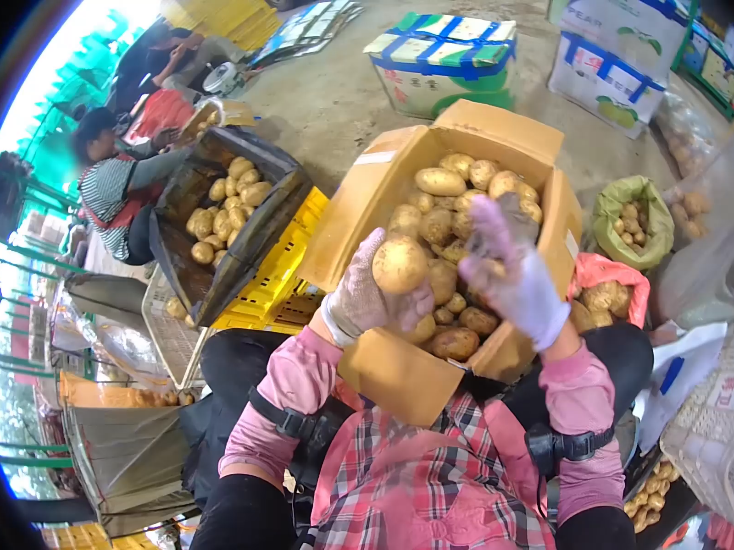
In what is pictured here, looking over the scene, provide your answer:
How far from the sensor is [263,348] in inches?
18.10

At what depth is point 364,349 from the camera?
1.583ft

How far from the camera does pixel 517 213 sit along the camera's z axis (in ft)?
1.540

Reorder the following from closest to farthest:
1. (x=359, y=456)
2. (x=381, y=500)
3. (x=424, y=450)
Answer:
(x=381, y=500) < (x=424, y=450) < (x=359, y=456)

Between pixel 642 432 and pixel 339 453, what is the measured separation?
0.772 meters

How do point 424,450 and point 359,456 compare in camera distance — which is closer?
point 424,450

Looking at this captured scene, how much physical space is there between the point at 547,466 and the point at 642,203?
2.686 ft

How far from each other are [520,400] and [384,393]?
0.238 meters

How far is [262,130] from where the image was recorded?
4.492 ft

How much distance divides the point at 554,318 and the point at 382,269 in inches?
7.22

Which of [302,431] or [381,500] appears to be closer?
[381,500]

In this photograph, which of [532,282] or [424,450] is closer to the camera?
[532,282]

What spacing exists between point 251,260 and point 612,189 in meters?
0.898

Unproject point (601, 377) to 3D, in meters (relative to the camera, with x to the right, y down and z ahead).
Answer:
(0.248, 0.106, 0.207)

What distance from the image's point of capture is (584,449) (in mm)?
196

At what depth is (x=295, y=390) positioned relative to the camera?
1.053 feet

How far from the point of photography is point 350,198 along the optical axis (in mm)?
597

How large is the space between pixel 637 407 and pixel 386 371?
0.655 metres

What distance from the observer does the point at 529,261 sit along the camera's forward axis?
0.243 m

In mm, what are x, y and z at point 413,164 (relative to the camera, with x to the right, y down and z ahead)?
(101, -255, 605)

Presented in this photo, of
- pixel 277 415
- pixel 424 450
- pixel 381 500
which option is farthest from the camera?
pixel 424 450

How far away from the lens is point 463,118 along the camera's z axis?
1.760ft

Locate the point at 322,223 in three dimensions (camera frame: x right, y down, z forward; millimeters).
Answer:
(-103, -120, 639)
